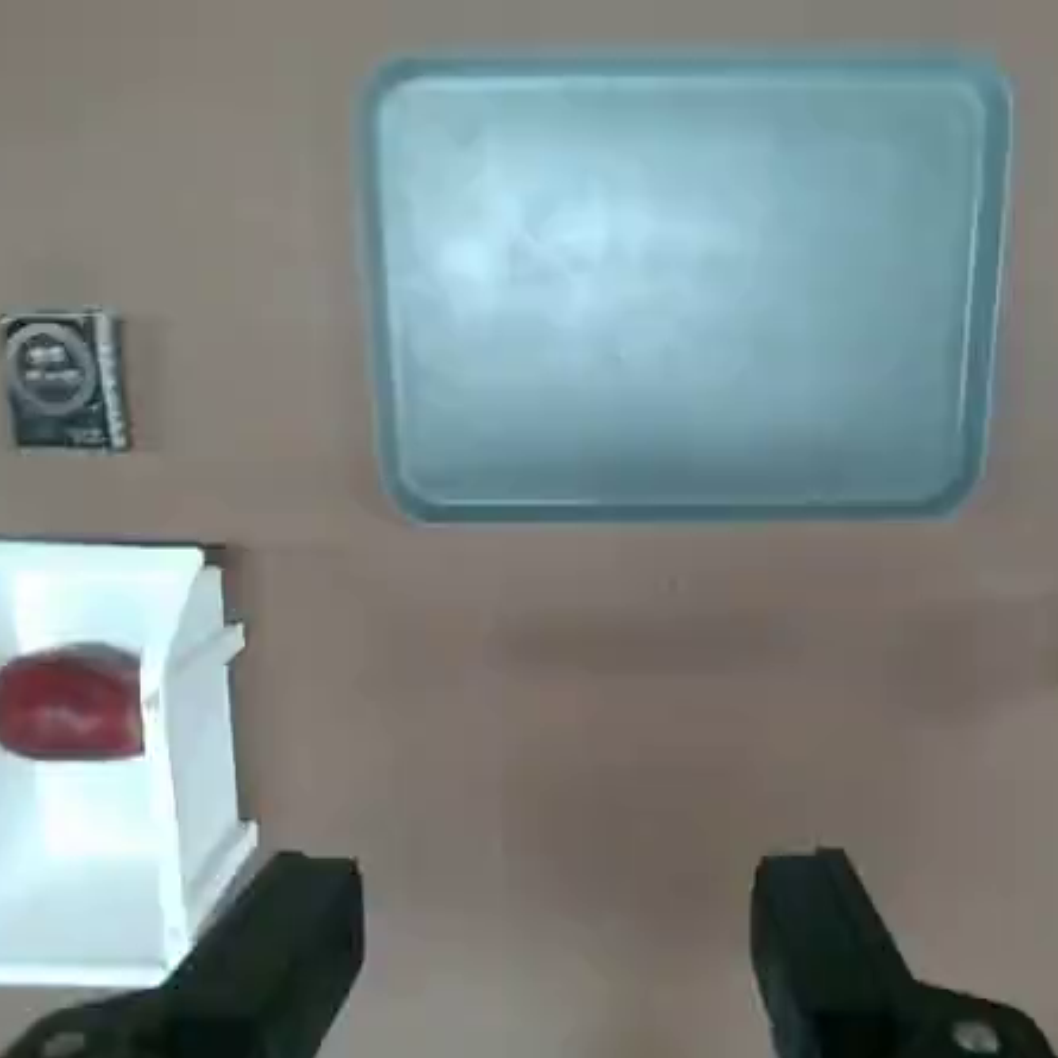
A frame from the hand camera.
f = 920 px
Determine the length of the gray tray. Measure in inches. Tell me briefly.
Answer:
13.9 inches.
How broad is the gray tray? Measure in inches. Tell me briefly.
Answer:
9.7 inches wide.
Report the depth value at the red apple. Measure in inches. Tell me briefly.
Answer:
I'd say 19.9 inches.
